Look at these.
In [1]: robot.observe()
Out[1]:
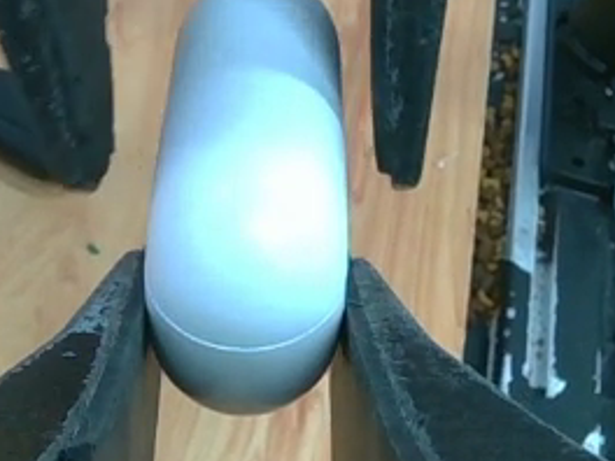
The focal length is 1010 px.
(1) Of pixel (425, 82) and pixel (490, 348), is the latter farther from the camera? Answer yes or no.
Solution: yes
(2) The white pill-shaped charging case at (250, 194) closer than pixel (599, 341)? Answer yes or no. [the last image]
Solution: yes
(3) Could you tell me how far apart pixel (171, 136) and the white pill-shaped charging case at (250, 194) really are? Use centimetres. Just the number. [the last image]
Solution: 1.6
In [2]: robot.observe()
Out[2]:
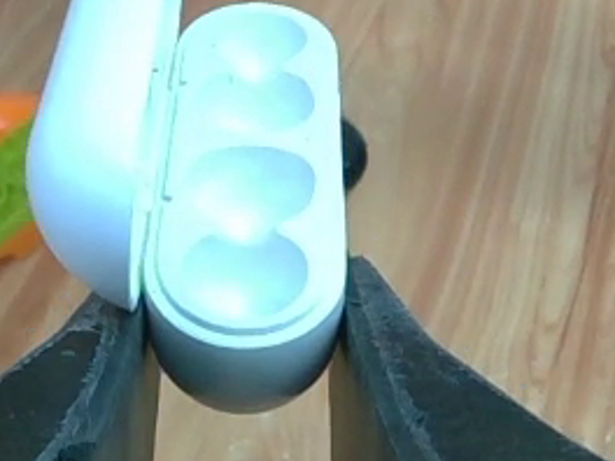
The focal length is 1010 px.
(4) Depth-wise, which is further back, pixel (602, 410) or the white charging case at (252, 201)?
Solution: pixel (602, 410)
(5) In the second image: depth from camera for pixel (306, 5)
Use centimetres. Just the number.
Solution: 48.9
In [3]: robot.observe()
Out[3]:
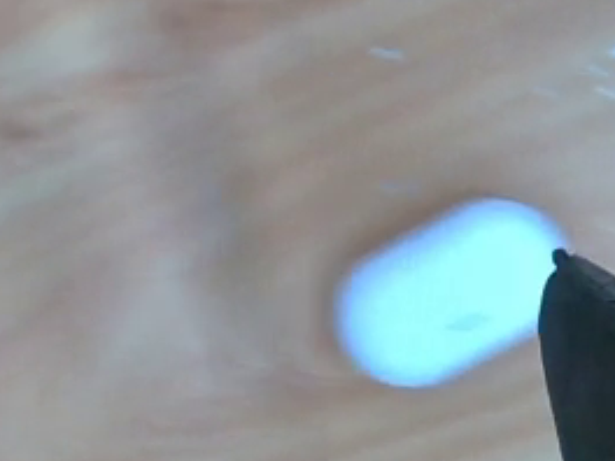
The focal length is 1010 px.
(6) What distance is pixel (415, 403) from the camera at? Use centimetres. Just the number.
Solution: 30.7
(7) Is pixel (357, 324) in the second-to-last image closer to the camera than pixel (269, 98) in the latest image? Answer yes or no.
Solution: yes
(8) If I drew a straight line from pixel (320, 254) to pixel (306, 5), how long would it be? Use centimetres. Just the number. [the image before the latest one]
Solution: 38.5
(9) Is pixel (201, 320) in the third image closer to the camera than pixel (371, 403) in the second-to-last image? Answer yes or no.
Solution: no
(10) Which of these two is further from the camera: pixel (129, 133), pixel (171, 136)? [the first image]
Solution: pixel (129, 133)
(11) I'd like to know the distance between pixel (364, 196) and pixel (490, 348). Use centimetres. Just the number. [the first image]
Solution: 8.4
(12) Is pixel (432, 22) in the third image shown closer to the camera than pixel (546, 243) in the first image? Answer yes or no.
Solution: yes
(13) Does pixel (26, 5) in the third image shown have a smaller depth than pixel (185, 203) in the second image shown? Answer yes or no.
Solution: no
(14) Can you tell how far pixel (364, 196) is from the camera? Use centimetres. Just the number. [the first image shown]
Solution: 45.0
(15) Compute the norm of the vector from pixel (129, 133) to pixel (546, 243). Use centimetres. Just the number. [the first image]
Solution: 19.4
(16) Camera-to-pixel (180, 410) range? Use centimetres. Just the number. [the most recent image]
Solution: 31.0
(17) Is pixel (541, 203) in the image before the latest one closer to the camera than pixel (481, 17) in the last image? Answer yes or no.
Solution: no
